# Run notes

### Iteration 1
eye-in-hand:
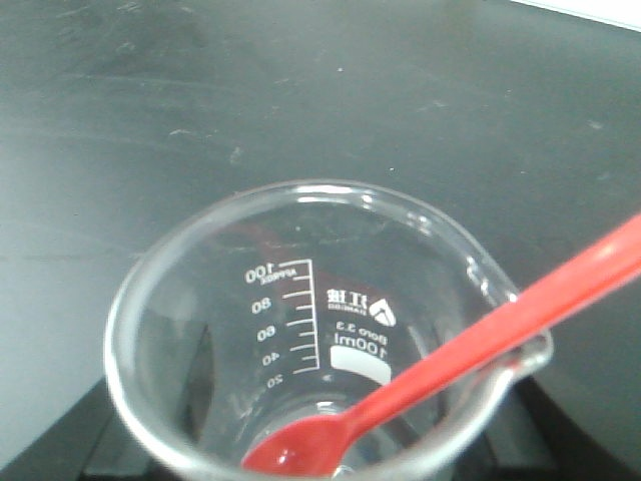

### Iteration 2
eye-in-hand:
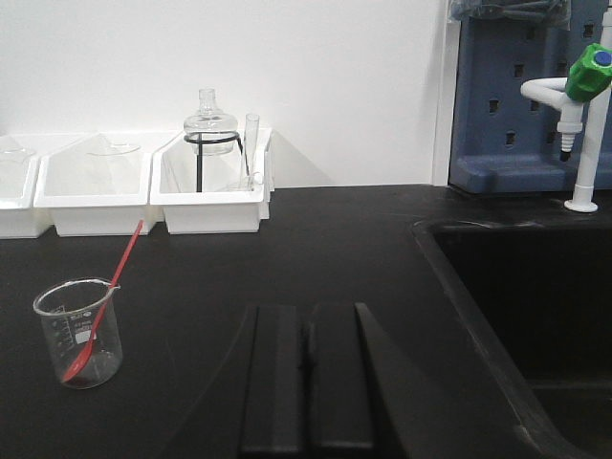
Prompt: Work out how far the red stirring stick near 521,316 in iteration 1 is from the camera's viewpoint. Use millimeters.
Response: ~72 millimetres

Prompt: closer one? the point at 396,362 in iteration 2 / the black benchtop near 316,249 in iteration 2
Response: the point at 396,362 in iteration 2

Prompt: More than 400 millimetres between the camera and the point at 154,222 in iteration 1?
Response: no

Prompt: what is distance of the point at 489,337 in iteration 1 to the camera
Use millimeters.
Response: ~75 millimetres

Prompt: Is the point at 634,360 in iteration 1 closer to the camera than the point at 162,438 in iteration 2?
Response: yes

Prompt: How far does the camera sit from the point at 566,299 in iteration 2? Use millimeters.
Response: ~690 millimetres

